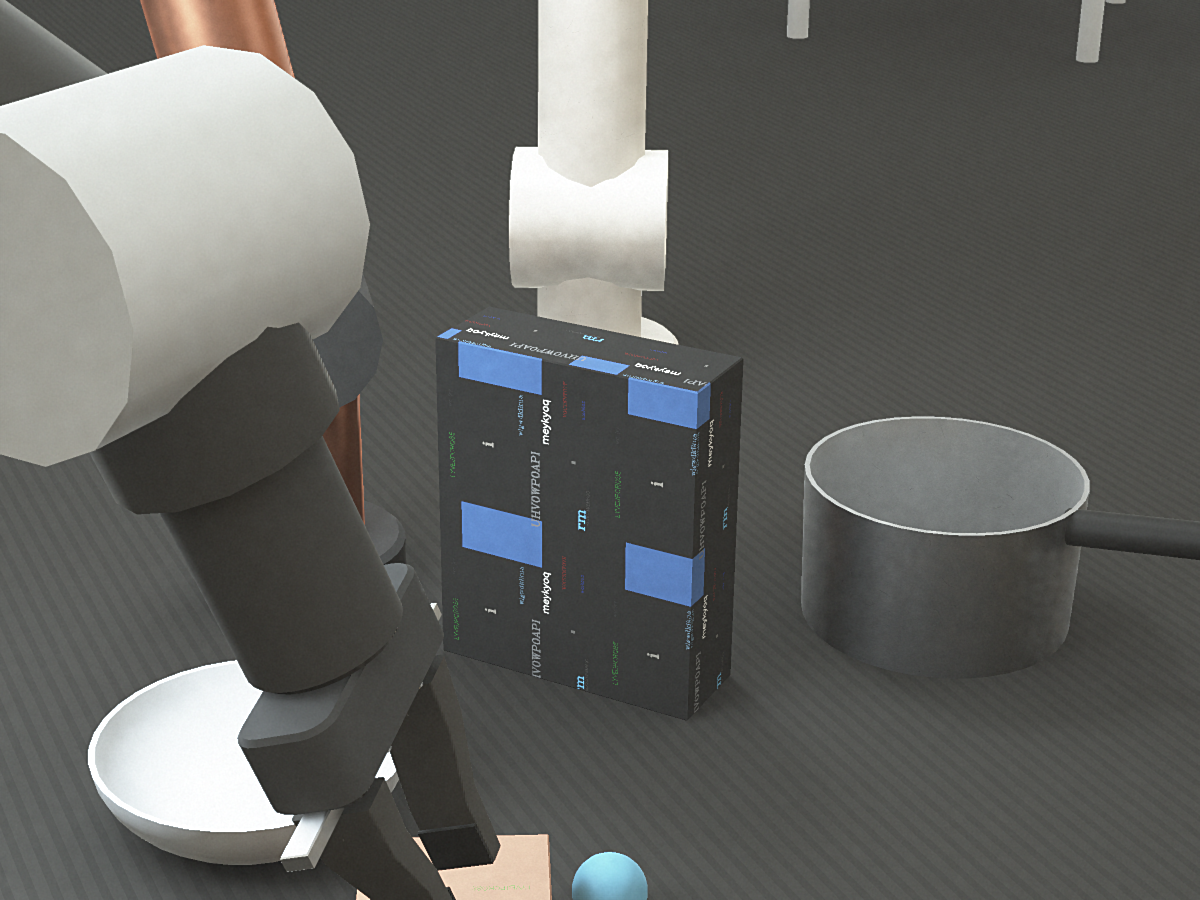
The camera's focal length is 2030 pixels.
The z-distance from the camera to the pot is 116.0 centimetres.
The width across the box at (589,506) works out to 17.2 centimetres.
